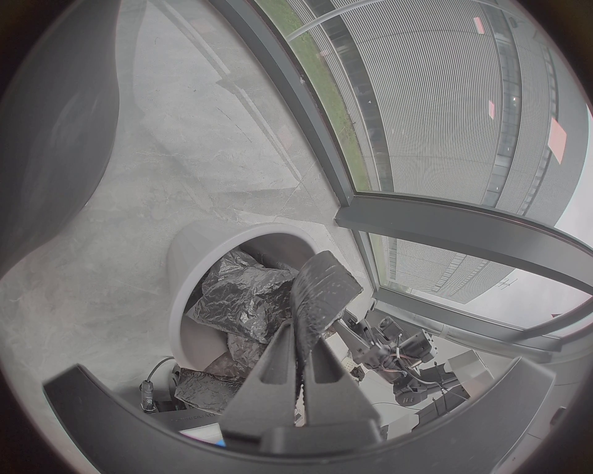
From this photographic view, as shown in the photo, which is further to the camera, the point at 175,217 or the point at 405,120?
the point at 405,120

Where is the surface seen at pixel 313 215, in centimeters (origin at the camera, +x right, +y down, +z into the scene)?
(6.2, -8.6, 59.8)

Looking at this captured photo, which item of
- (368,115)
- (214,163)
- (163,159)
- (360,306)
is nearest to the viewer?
(163,159)

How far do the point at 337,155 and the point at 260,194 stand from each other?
35.0 cm

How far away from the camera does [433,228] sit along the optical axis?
0.459m

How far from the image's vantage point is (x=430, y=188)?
47.8cm

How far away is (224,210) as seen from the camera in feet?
1.160

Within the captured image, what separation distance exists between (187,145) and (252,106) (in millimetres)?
200

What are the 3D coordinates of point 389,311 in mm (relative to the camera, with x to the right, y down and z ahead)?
(1178, 924, 1748)

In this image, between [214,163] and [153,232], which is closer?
[153,232]

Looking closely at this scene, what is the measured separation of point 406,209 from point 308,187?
393 millimetres

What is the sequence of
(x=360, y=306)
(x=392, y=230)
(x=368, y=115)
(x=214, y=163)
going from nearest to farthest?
(x=214, y=163) < (x=368, y=115) < (x=392, y=230) < (x=360, y=306)

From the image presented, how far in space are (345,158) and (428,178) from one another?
1.072ft

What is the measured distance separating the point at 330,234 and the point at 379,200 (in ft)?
0.874

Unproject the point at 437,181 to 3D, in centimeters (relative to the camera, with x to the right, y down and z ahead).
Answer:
(50.3, -20.3, 44.0)

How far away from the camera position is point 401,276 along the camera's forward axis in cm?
125.7

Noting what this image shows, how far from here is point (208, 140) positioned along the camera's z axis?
28.7 cm

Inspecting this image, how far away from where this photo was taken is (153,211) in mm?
241

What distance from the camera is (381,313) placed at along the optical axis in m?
1.736

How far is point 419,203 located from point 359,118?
0.390 metres

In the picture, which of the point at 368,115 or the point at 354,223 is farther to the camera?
the point at 354,223

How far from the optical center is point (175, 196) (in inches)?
10.54

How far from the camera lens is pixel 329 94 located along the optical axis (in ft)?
1.283
